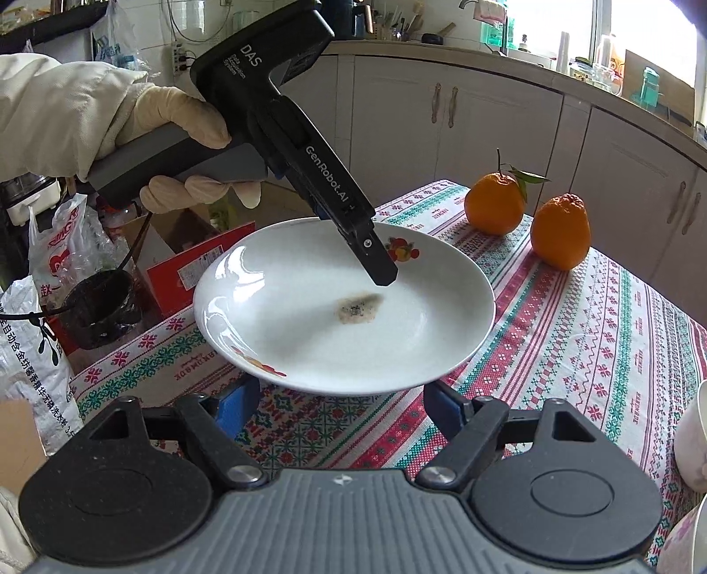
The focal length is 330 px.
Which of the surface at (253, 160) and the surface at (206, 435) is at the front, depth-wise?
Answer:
surface at (206, 435)
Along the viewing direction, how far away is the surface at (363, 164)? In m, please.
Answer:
1.243
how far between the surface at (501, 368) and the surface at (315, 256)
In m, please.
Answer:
0.168
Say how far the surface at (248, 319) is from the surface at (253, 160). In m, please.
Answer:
0.104
